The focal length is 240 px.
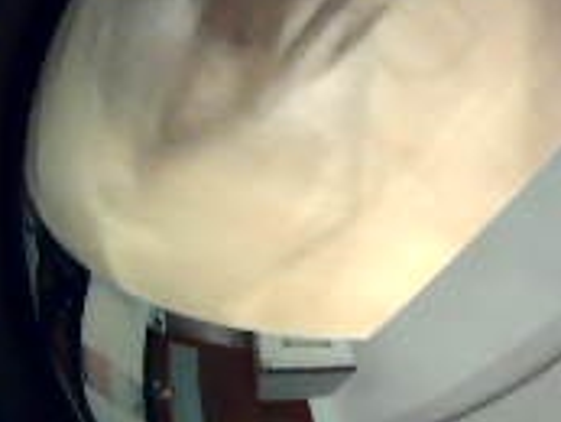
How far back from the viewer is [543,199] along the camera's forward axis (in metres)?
0.363

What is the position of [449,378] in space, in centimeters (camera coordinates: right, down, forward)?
(43.2, 56.1, 57.4)

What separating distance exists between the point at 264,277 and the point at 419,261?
149 millimetres

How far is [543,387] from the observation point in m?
0.276

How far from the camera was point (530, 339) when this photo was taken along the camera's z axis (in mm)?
343

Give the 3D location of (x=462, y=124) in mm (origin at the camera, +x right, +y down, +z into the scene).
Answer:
(111, -60, 125)

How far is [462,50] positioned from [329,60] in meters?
0.078

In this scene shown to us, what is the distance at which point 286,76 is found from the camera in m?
0.130

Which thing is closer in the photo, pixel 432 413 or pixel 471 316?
pixel 471 316

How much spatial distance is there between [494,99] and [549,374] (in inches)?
26.64

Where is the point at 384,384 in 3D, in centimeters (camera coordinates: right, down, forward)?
(31.7, 73.4, 87.6)

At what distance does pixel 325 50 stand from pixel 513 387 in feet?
2.653

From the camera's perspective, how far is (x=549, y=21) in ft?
0.202

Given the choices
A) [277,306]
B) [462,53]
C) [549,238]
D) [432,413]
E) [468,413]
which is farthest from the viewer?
[432,413]

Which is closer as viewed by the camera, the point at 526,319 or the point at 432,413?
the point at 526,319

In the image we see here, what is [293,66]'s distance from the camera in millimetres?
127

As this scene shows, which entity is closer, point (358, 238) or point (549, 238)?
point (358, 238)

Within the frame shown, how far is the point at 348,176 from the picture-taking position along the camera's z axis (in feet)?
0.539

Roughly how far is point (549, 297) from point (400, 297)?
472 mm

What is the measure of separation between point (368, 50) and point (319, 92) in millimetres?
35

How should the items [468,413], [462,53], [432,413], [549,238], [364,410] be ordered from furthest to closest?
[364,410] → [432,413] → [468,413] → [549,238] → [462,53]

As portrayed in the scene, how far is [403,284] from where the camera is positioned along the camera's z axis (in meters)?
0.242

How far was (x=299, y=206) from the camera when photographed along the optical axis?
0.183 meters
